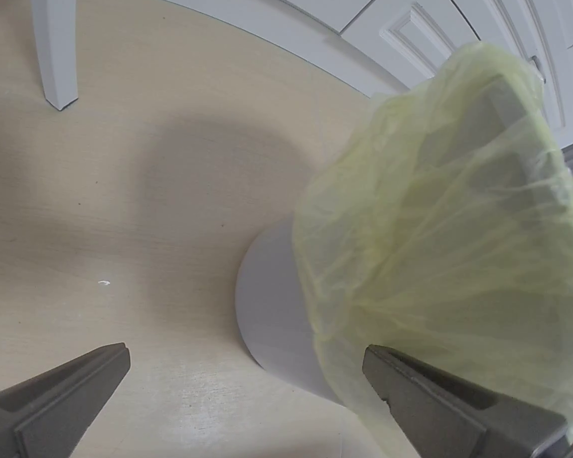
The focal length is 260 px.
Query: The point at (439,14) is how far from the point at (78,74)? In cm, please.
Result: 54.9
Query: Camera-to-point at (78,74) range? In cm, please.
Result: 20.0
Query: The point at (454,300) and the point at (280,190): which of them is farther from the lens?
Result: point at (280,190)
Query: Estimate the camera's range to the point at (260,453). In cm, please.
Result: 21.2
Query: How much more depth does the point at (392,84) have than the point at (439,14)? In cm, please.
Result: 17.7
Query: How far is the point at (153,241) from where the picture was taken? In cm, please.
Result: 21.4
